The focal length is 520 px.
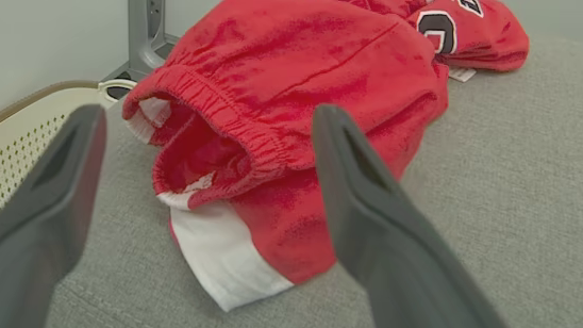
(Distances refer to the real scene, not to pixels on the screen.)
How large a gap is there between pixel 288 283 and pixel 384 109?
94 mm

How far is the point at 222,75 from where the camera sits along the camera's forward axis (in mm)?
239

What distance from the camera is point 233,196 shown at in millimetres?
252

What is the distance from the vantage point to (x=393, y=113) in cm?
26.0

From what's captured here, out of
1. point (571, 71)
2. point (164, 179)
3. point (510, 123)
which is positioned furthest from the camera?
point (571, 71)

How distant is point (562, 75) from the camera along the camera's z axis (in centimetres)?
45.1

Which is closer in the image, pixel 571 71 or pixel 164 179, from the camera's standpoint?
pixel 164 179

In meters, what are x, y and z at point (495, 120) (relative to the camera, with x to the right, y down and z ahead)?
(0.135, -0.031, 0.381)

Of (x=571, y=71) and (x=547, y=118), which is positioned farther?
(x=571, y=71)

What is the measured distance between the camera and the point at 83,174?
85 millimetres

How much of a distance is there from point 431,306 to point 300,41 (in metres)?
0.200

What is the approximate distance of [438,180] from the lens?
0.327 m

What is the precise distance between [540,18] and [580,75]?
0.426 meters

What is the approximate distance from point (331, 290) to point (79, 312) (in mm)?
121

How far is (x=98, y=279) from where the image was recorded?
0.255 meters

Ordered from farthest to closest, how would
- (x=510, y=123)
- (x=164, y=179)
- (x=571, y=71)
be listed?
1. (x=571, y=71)
2. (x=510, y=123)
3. (x=164, y=179)

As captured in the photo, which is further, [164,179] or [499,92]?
[499,92]

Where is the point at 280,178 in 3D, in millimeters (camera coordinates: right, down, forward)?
(-5, 6, 244)

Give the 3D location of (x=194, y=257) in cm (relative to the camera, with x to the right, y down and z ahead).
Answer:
(-4.6, 4.4, 25.3)

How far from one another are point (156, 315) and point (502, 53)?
33.0cm

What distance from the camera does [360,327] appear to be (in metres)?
0.255

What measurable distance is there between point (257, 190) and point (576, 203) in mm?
188

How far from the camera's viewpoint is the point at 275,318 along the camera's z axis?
0.252 m
